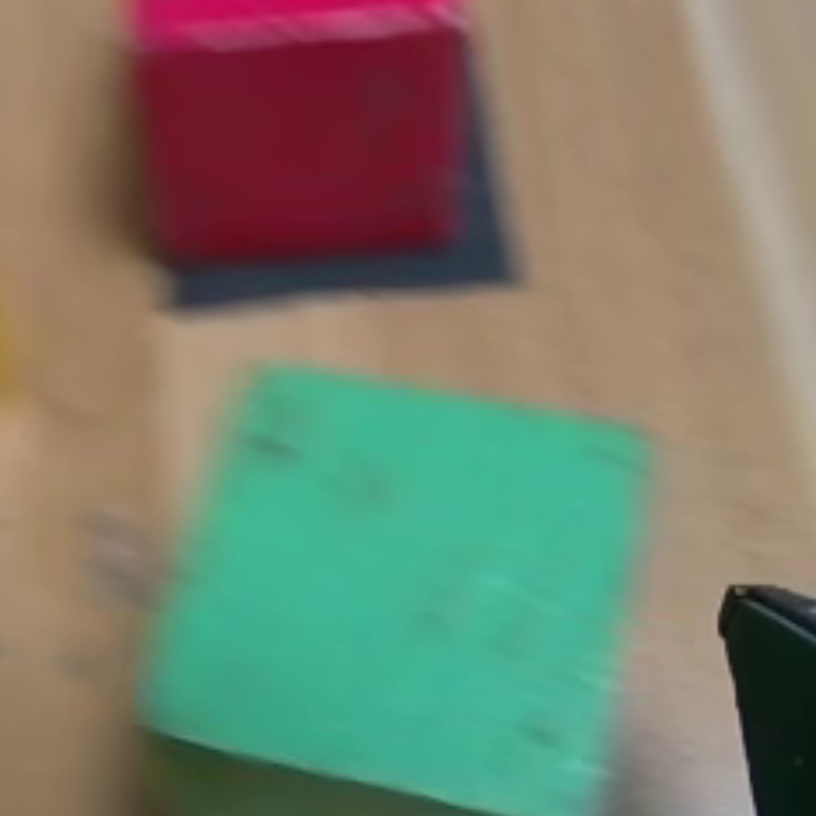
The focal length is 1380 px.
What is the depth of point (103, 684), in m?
0.163
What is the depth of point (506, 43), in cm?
20.9
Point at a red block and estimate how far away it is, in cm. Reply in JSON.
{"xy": [302, 117], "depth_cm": 17.0}
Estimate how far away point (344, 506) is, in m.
0.127
